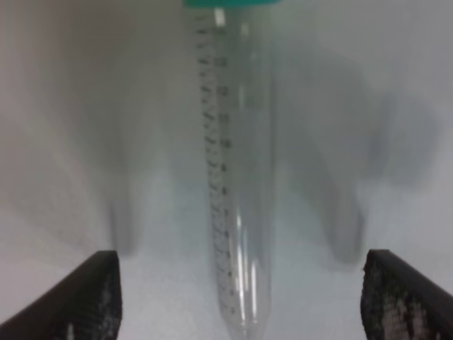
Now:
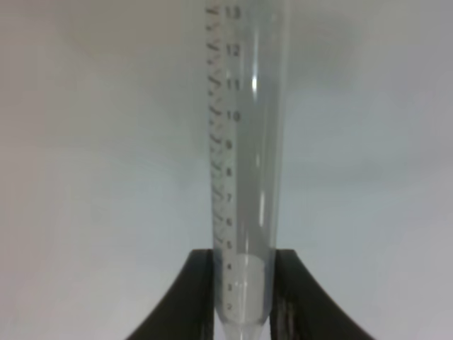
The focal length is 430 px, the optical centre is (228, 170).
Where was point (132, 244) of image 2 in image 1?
hidden
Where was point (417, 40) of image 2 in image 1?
out of view
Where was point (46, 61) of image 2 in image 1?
out of view
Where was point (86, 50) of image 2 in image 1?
out of view
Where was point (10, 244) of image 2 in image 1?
out of view
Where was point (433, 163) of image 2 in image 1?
out of view
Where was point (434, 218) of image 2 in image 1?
out of view
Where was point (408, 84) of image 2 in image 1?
out of view
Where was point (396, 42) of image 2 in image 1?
out of view
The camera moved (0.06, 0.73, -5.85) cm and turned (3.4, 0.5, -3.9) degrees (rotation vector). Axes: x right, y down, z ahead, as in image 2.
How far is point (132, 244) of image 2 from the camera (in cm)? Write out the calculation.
Same point in image 1: hidden, so can't triangulate
Estimated depth ≈ 19.1 cm
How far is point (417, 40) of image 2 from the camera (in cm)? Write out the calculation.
Same point in image 1: out of view, so can't triangulate
Estimated depth ≈ 16.3 cm
